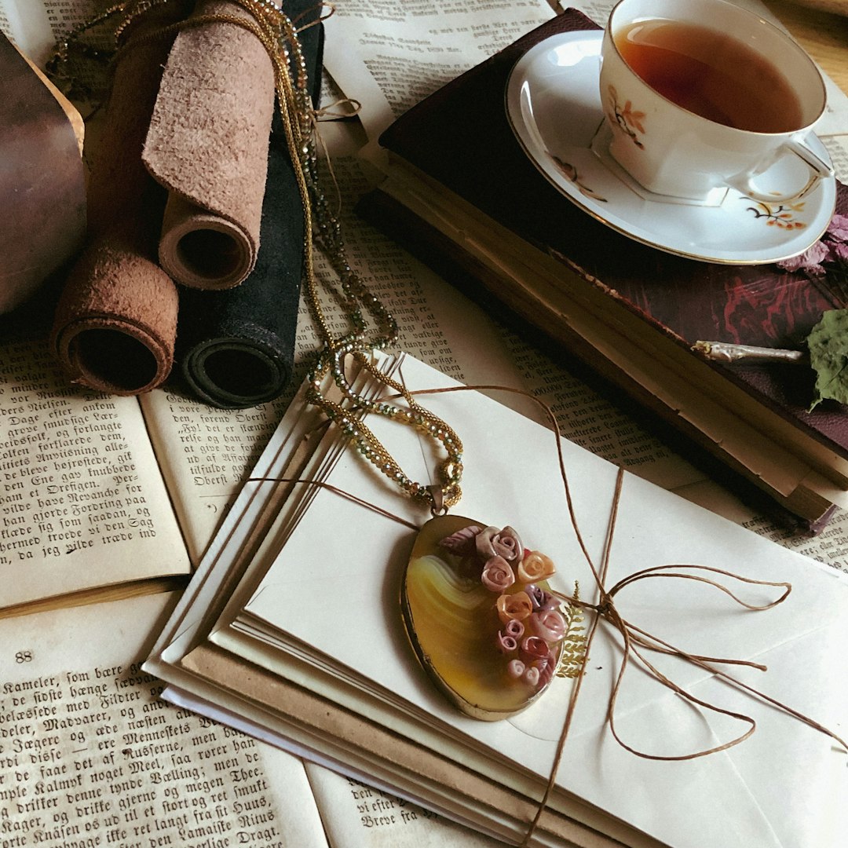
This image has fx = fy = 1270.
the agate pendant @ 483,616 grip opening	5.1 cm
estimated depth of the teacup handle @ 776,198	52.1 cm
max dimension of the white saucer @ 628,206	13.8 cm
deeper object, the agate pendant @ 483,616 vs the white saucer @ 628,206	the white saucer
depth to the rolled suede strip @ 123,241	46.2 cm
